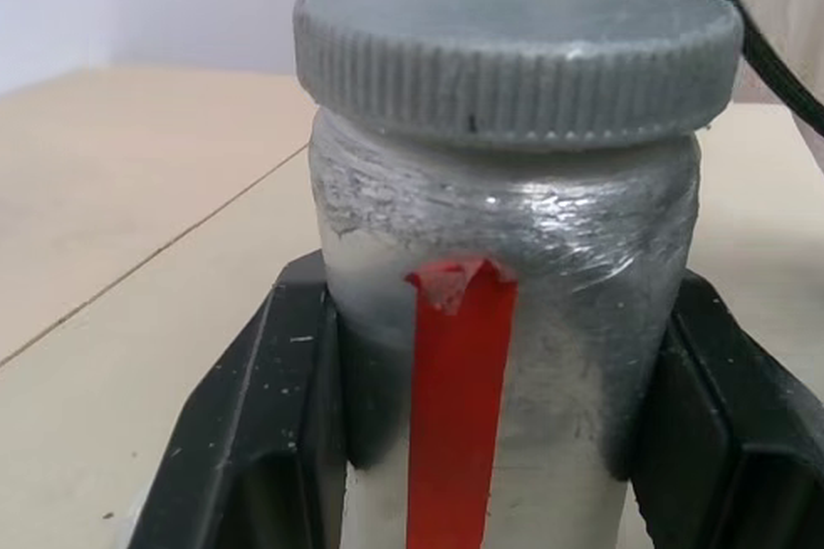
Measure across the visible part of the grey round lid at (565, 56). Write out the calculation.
Physical span ≈ 4.1 cm
Edge pixels: (296, 47), (737, 62)
Span in pixels = √((737 − 296)² + (62 − 47)²) = 441 px
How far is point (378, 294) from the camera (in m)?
0.066
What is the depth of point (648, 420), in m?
0.075
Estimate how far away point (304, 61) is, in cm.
6.3
